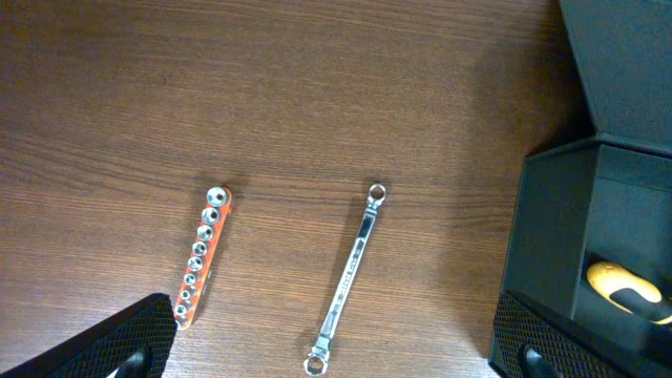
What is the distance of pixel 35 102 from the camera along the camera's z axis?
0.969 ft

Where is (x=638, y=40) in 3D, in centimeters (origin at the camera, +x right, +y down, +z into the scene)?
(24.5, -12.2, 27.5)

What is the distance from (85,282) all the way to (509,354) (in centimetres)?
32.7

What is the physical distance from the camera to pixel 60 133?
0.29m

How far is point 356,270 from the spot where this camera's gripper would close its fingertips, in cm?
19.2

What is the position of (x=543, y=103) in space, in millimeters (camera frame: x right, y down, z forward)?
(185, -78, 304)

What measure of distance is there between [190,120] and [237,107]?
0.140ft

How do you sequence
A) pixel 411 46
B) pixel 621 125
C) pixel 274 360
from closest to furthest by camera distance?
1. pixel 621 125
2. pixel 274 360
3. pixel 411 46

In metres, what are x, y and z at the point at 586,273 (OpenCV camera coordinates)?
(0.215, 0.072, 0.291)

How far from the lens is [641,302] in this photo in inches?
10.37

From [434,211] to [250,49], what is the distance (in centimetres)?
21.6

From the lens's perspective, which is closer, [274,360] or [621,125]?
[621,125]

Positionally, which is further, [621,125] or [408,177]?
[408,177]

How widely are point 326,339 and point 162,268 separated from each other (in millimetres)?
150

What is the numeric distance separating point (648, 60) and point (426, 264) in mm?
235

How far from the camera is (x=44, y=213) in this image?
0.29m

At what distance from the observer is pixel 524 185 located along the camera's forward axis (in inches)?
11.52

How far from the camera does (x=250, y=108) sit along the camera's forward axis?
29.9 centimetres

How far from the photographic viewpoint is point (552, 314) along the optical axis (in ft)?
0.25

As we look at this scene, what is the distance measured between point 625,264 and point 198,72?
40.8cm

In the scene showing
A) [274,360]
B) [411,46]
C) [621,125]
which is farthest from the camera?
[411,46]

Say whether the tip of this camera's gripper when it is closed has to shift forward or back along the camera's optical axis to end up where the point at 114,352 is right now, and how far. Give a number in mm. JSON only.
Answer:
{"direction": "back", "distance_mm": 24}

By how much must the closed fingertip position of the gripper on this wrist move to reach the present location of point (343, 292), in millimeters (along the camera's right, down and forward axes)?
(6, 51, 186)

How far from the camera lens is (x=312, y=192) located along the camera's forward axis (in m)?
0.29

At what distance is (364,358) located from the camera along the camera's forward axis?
0.29m

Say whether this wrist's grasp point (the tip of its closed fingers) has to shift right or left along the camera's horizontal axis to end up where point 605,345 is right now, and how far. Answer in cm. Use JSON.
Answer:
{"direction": "right", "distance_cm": 5.1}
